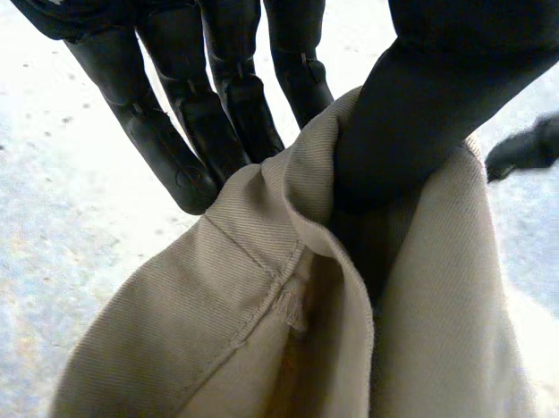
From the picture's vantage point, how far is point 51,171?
0.555m

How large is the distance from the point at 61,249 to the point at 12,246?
0.062 metres

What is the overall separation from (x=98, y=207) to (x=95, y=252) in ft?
0.240

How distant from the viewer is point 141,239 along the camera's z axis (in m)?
0.558

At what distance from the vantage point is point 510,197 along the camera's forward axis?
2.322 ft

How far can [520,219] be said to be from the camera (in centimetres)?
69.6

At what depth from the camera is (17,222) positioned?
51.3 cm

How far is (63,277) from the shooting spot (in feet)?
1.658

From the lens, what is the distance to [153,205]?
1.917 feet

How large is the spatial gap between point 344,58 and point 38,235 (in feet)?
2.212

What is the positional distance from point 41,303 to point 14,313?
1.26 inches

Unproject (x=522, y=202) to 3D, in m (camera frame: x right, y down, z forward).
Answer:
(0.494, -0.014, 0.704)

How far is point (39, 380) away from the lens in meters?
0.454

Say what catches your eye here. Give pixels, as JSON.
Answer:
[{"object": "beige cloth", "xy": [264, 336]}]

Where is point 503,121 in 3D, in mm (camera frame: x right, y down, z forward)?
(506, -197, 785)
